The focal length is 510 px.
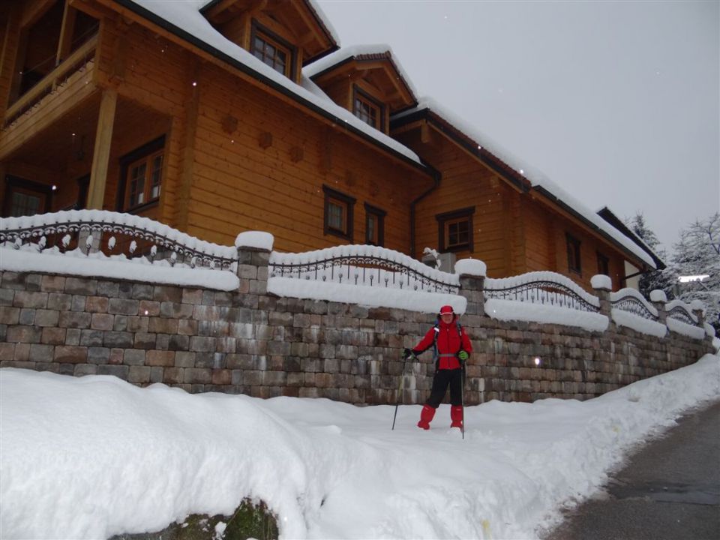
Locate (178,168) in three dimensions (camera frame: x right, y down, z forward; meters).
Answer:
(-3.78, -2.12, 10.66)

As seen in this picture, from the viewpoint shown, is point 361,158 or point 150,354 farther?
point 361,158

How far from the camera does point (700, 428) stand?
830 centimetres

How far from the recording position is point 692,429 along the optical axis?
8266 mm

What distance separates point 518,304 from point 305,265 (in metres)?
4.33

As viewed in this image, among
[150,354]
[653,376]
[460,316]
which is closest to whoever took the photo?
[150,354]

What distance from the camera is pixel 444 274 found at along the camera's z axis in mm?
9398

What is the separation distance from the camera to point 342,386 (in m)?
8.14

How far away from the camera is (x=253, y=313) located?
25.3 feet

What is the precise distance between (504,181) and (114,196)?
10131 millimetres

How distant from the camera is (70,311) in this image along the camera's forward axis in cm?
655

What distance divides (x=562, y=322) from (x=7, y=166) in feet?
43.4

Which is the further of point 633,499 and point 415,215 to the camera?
point 415,215

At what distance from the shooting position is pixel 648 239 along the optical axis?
1427 inches

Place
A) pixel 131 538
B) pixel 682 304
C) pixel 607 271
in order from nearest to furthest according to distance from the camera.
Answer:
pixel 131 538 → pixel 682 304 → pixel 607 271

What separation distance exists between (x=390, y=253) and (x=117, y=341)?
4.49 m

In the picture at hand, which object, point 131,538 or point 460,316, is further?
point 460,316

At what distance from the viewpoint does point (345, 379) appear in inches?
322

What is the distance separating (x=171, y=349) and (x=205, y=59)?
6.53 metres

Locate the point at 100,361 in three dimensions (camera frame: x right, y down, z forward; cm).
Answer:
(-337, 118, 664)

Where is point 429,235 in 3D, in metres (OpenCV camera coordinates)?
(2.17, -1.07, 16.00)

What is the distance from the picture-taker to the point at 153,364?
692 centimetres

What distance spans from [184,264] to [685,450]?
24.5ft
